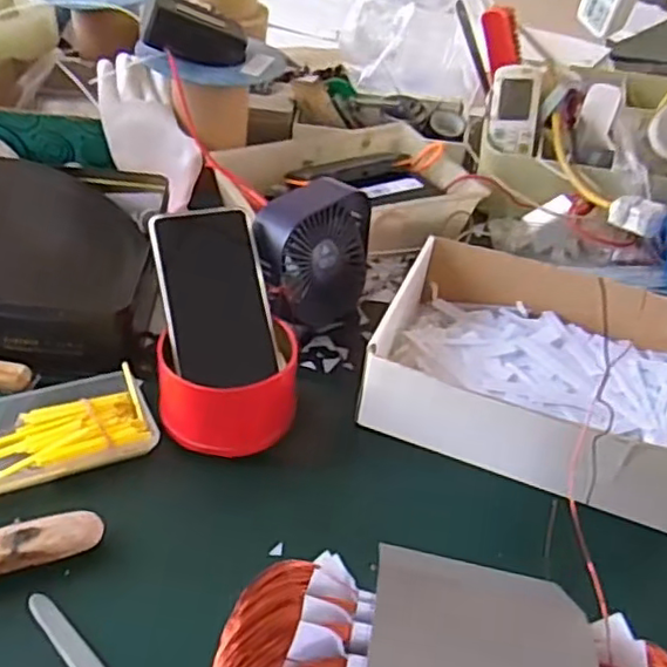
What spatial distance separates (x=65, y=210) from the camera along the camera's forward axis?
0.65 meters

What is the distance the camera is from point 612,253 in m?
0.76

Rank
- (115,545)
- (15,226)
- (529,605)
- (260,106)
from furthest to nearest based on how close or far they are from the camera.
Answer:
(260,106) > (15,226) > (115,545) > (529,605)

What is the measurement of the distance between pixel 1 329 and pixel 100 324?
0.08 metres

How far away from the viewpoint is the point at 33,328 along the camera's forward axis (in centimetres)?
54.1

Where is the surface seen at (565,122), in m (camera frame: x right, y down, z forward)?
(0.255, -0.232, 0.829)

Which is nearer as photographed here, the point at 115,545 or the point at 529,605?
the point at 529,605

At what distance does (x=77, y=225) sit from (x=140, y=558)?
0.33 meters

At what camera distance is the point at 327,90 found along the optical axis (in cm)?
88.7

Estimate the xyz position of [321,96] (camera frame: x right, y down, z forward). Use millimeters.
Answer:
(-16, -284, 888)

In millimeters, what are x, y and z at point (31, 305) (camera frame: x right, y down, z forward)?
(-232, -21, 540)

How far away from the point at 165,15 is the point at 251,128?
173 millimetres

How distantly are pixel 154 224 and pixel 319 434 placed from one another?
0.20m

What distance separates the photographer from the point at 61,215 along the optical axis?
0.64m

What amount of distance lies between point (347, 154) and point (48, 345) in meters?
0.42

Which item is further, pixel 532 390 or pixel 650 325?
pixel 650 325

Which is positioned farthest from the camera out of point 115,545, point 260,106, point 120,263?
point 260,106

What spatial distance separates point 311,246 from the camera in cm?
61.0

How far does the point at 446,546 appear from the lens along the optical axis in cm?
48.1

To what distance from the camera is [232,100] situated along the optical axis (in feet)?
2.60

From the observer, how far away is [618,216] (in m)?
0.71

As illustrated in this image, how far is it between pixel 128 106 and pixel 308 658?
651 millimetres

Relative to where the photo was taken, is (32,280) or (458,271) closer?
(32,280)
